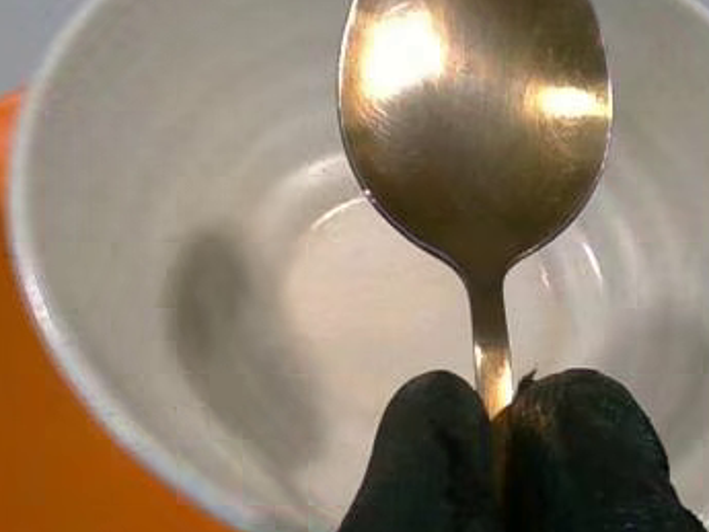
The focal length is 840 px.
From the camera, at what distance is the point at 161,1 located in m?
0.185

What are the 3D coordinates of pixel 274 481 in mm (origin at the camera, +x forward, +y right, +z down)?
(171, -16, 45)

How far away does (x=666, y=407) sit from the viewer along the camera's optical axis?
0.178 meters

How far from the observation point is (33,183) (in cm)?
15.9

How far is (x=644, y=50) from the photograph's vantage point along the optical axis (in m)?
0.202

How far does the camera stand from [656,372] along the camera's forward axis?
188 millimetres

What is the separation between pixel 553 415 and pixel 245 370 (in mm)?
119

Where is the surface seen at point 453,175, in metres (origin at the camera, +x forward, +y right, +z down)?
(0.121, 0.015, -0.013)

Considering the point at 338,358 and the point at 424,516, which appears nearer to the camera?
the point at 424,516

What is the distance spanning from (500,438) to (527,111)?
52 mm

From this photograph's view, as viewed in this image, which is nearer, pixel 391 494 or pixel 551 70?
pixel 391 494

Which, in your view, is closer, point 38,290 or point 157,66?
point 38,290

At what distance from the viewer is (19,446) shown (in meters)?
0.178

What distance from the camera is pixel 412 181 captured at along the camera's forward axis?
12.2 cm

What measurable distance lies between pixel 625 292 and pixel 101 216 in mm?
124

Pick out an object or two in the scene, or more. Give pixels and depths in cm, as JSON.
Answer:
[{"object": "gold spoon", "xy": [479, 77], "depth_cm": 12.1}]

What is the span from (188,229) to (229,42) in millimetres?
44

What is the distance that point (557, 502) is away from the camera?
70 mm
